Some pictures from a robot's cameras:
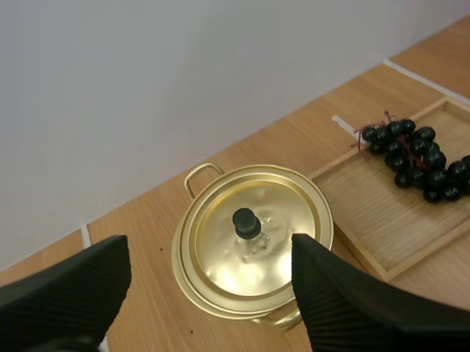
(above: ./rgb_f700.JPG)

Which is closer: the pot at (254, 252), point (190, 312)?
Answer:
The pot at (254, 252).
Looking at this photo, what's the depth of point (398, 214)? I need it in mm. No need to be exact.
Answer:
344 millimetres.
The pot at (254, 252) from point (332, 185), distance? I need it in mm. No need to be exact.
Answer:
164 millimetres.
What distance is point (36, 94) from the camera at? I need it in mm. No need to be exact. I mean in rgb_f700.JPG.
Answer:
305 millimetres.
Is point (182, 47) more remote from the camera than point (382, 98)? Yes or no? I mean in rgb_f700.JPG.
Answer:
No.
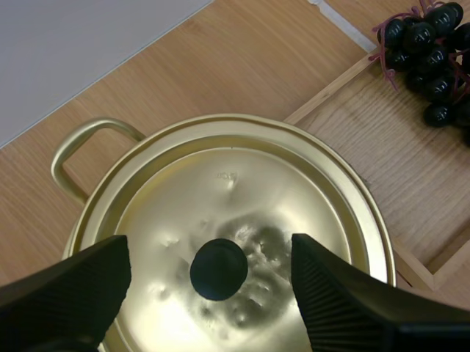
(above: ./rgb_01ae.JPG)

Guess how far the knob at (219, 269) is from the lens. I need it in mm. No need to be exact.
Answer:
128 millimetres.
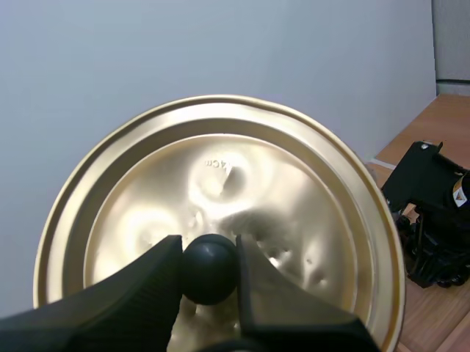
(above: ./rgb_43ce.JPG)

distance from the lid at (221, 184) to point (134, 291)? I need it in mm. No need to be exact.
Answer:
78 millimetres.
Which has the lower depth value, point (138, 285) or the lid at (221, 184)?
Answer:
Point (138, 285).
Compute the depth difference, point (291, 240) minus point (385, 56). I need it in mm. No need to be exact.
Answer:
-415 millimetres.
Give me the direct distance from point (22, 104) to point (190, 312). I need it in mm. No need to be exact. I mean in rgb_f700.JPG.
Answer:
300 millimetres.
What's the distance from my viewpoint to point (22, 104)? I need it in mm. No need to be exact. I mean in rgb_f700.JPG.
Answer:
305 millimetres.
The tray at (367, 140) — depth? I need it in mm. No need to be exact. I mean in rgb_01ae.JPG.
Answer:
235 millimetres.
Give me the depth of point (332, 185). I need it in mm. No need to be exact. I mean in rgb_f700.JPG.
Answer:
389 millimetres.
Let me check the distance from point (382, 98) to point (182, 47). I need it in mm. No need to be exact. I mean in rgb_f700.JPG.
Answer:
337 millimetres.
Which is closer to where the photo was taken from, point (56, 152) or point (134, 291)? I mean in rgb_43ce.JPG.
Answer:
Point (134, 291).
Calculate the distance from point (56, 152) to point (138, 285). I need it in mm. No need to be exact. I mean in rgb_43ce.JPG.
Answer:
303 millimetres.
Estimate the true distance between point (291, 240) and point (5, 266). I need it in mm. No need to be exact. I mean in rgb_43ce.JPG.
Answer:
366 millimetres.
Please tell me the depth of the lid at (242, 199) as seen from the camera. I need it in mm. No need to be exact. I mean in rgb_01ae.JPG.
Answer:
159 millimetres.
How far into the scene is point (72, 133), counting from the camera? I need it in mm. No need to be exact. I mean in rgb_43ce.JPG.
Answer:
317 millimetres.
